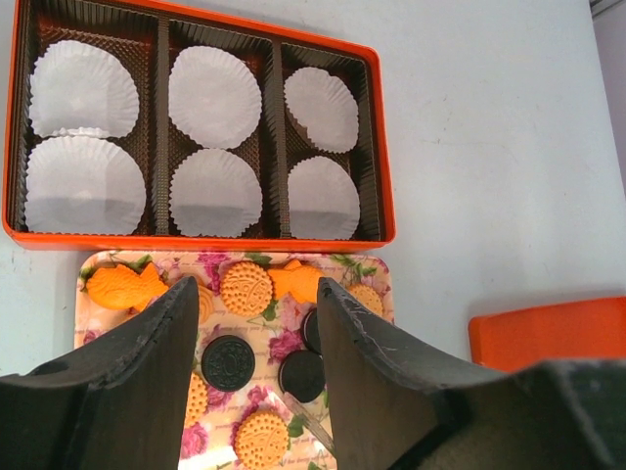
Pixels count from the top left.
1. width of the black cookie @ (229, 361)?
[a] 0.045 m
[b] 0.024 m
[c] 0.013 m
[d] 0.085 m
a
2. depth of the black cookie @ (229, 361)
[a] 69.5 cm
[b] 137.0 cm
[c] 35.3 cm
c
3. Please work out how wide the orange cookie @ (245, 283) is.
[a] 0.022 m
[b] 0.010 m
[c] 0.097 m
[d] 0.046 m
d
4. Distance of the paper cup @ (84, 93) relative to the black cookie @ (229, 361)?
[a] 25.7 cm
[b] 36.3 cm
a
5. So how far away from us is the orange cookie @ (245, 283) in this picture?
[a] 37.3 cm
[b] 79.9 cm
a
